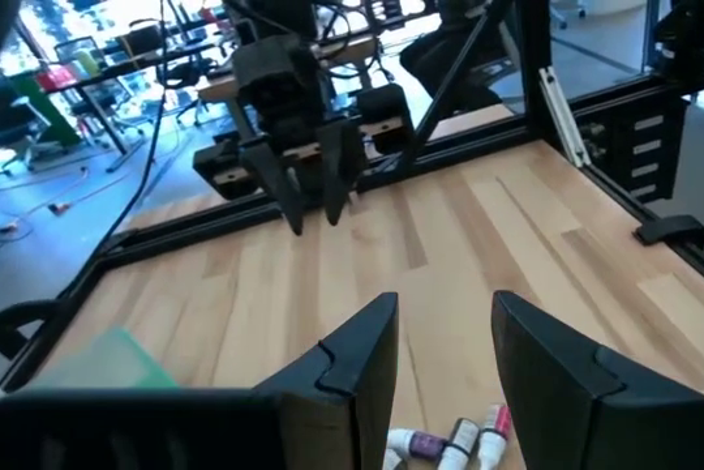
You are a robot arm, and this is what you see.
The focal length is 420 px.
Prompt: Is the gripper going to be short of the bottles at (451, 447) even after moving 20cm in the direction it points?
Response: no

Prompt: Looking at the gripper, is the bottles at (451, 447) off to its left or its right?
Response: right

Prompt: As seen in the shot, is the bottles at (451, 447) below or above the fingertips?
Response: below

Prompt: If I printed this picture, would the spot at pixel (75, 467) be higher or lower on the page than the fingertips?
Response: lower

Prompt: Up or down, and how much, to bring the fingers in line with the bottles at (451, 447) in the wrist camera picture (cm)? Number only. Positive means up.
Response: -18.2

